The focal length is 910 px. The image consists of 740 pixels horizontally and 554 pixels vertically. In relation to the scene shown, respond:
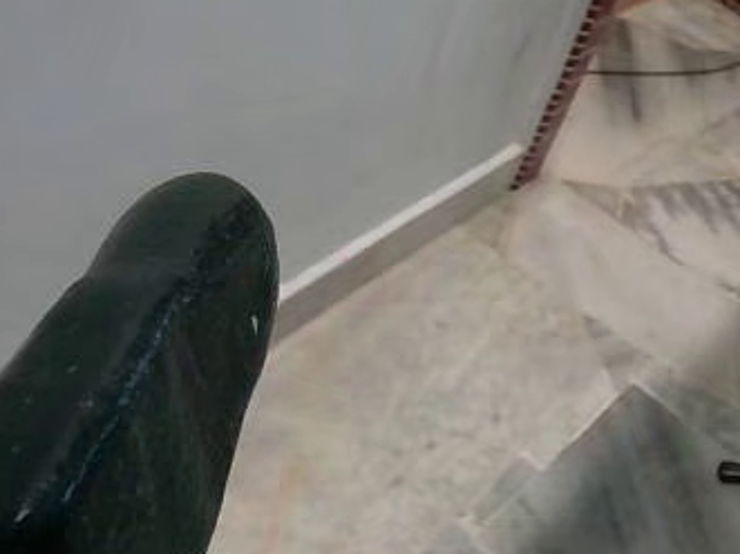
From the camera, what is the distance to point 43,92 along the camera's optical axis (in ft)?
1.951

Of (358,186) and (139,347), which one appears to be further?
(358,186)

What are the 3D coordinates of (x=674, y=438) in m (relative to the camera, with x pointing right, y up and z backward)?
(0.375, -0.201, -1.096)

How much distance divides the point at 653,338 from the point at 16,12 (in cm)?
90.8

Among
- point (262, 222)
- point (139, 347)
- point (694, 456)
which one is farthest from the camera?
point (694, 456)

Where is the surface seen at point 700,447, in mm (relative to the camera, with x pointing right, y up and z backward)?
(409, -213, -1095)

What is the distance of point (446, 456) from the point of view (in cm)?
102.4

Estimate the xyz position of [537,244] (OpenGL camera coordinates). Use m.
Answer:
(0.238, 0.044, -1.259)

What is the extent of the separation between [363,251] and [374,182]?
0.100 meters

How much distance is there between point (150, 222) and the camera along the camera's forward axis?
0.090 meters

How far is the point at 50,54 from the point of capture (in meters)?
0.578

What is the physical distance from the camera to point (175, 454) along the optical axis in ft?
0.250

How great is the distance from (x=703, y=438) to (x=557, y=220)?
372 millimetres

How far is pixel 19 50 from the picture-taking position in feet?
1.833

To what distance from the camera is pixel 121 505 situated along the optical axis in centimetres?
6.8

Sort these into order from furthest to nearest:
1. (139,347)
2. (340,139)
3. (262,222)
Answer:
1. (340,139)
2. (262,222)
3. (139,347)

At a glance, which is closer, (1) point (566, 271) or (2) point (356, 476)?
(2) point (356, 476)

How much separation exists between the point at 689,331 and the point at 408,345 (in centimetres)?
40.7

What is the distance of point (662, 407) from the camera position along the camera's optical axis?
1123mm

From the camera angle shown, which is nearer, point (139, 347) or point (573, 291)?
point (139, 347)

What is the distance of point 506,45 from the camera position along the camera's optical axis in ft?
3.383

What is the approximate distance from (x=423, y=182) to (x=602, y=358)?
1.064 feet
